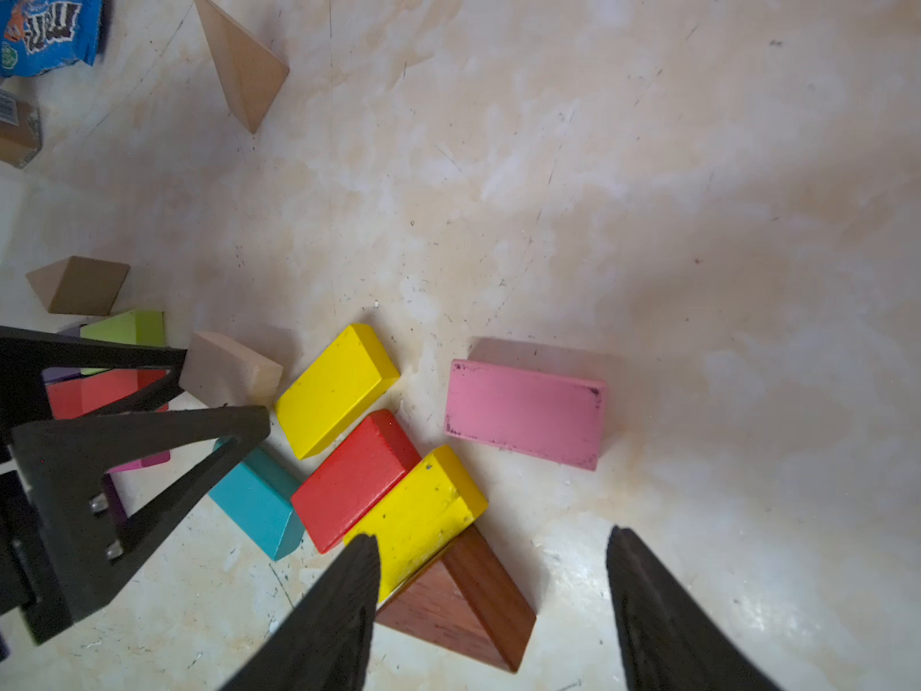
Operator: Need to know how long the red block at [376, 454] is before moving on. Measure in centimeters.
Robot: 6.4 cm
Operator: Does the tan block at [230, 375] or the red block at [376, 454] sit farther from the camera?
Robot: the tan block
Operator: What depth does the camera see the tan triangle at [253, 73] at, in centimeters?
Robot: 20.6 cm
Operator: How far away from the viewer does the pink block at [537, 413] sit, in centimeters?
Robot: 14.7 cm
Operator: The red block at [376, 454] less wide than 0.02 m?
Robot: no
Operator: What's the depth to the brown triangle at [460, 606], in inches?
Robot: 5.4 in
